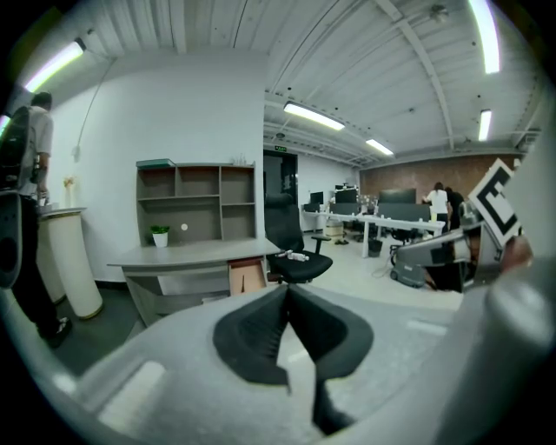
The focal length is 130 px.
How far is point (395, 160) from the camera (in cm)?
334.5
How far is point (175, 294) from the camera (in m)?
0.83
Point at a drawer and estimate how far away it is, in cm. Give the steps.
Position in the image: (247, 275)
Opposite edges: (229, 278), (264, 273)
Apparent size = √((264 - 229)² + (278 - 273)²) = 35 px
Physical size ≈ 19.6 cm
Distance = focal length × physical size / apparent size = 130 × 19.6 / 35 = 72.8 cm
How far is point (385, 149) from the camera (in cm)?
255.8
